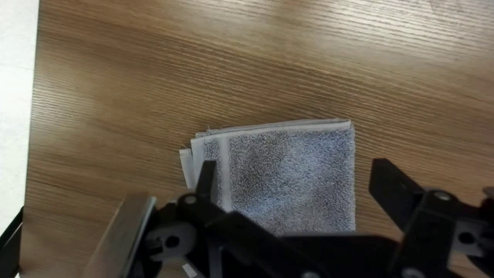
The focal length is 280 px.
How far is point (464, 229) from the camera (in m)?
0.112
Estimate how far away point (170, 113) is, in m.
0.322
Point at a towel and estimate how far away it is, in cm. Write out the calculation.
Location: (285, 161)
Endpoints: (186, 183), (354, 174)
Span in the image = sqrt((354 - 186)**2 + (183 - 174)**2) = 168 px
Real span ~ 18.8 cm
Depth = focal length * real span / span in the image = 280 * 18.8 / 168 = 31.3 cm
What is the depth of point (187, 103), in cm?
31.8
